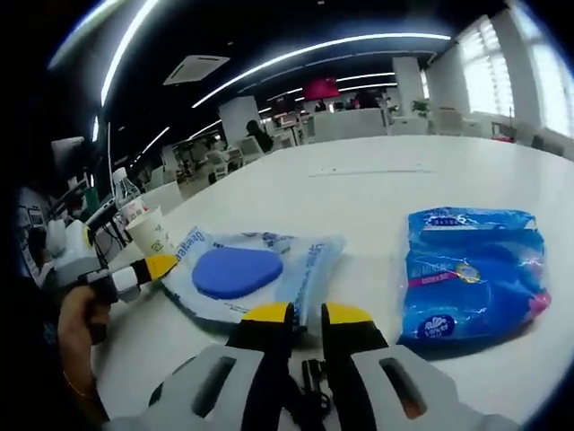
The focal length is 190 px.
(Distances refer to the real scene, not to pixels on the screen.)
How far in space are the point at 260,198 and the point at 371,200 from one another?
0.744ft

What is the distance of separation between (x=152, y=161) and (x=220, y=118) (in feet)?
7.297

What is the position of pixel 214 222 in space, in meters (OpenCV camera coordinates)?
(-0.175, 0.005, 0.339)

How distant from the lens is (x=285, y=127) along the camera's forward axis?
364.2 cm

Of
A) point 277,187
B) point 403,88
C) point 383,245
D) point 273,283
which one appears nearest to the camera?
point 273,283

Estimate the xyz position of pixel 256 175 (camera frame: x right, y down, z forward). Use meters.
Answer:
(-0.159, -0.146, 0.602)

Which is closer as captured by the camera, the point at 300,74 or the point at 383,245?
the point at 383,245

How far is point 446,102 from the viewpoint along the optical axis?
307.9 cm

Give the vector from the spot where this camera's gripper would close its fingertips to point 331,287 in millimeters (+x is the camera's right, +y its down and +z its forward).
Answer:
(11, 2, 25)

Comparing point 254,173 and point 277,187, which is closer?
point 277,187

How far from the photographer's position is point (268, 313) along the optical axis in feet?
0.295

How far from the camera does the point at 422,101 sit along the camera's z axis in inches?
100.17

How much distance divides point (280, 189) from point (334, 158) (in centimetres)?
24.2

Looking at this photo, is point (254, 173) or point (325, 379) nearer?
point (325, 379)

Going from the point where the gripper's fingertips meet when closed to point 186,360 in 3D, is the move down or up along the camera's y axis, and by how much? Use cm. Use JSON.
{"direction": "down", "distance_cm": 6.1}

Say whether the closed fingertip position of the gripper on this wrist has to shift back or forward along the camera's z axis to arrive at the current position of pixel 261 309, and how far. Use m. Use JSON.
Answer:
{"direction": "back", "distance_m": 0.034}

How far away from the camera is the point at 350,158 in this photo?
522mm

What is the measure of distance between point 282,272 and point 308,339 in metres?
0.066

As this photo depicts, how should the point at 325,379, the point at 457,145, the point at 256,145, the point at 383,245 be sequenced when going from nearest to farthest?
the point at 325,379
the point at 383,245
the point at 457,145
the point at 256,145

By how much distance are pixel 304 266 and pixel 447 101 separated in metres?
5.438

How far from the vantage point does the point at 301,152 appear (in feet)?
2.724

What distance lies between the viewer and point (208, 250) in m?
0.223

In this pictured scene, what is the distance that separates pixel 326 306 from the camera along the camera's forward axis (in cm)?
10.0

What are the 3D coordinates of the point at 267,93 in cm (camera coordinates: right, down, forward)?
(-100.2, -336.9, 421.7)

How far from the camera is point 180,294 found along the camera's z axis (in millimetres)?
149

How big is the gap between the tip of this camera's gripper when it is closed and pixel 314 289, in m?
0.009

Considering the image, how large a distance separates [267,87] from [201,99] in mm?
1786
